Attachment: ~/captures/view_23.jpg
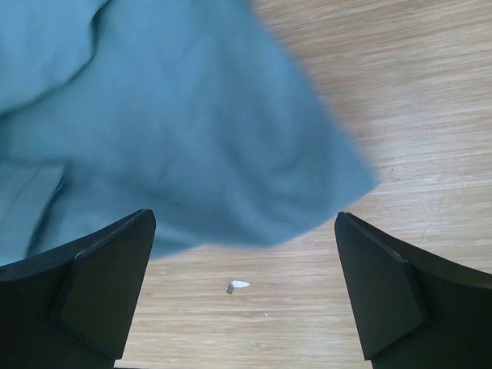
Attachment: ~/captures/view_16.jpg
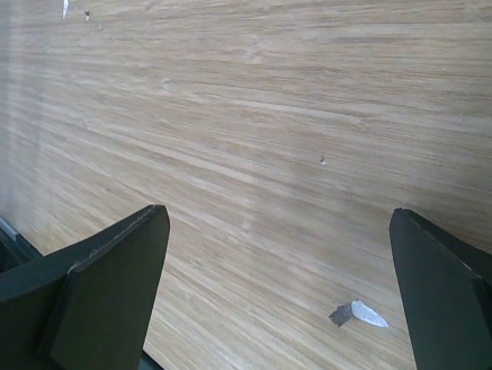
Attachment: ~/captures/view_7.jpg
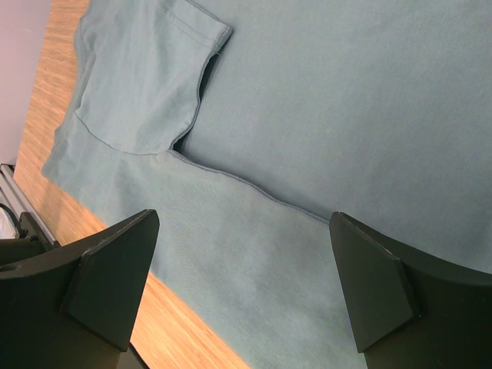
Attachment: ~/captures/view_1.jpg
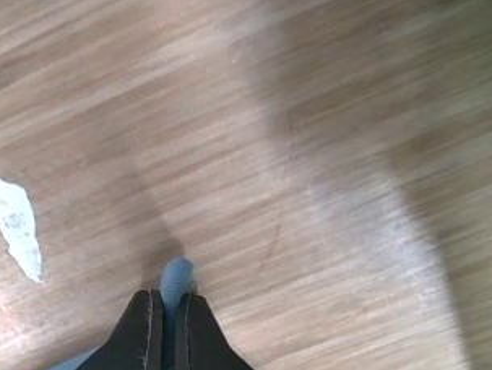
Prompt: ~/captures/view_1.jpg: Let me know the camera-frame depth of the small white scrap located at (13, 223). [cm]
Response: 13.9 centimetres

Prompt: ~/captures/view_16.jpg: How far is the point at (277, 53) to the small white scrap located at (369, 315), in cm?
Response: 11.7 centimetres

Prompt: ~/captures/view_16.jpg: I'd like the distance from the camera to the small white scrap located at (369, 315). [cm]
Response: 16.5 centimetres

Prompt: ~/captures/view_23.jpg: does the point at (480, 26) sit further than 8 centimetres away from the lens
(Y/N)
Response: Y

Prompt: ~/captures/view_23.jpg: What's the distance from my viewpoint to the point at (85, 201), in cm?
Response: 29.0 centimetres

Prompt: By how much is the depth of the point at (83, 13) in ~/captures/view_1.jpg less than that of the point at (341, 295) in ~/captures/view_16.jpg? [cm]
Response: 4.8 centimetres

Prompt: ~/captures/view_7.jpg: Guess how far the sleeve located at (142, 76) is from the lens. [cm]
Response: 31.5 centimetres

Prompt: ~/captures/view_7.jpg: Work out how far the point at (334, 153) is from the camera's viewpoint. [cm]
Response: 17.9 centimetres

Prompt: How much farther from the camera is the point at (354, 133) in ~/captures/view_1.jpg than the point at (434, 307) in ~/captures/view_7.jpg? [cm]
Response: 7.2 centimetres

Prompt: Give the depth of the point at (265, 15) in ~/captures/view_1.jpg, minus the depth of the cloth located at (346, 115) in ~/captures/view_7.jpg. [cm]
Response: -4.7 centimetres

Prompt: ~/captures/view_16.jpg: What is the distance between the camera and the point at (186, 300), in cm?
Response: 25.5 centimetres

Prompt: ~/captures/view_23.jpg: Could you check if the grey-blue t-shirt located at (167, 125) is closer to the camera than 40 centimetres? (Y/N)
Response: Y

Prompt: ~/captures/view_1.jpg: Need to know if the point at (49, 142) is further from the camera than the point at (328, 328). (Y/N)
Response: N

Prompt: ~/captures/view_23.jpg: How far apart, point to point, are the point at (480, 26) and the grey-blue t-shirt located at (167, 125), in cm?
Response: 23.1 centimetres

